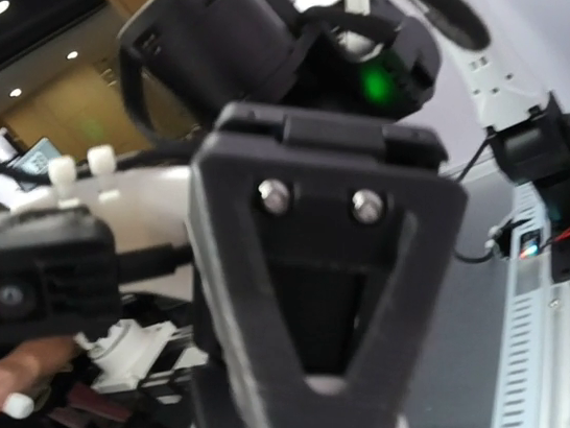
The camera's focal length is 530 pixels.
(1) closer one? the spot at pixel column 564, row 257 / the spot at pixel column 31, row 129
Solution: The spot at pixel column 564, row 257.
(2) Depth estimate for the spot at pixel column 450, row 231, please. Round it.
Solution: Approx. 4 inches.
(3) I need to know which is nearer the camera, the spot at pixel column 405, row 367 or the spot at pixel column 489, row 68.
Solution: The spot at pixel column 405, row 367.
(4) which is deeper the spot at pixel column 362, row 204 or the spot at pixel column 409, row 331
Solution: The spot at pixel column 362, row 204.
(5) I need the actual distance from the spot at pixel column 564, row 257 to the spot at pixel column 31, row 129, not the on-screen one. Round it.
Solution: Approx. 186 inches.
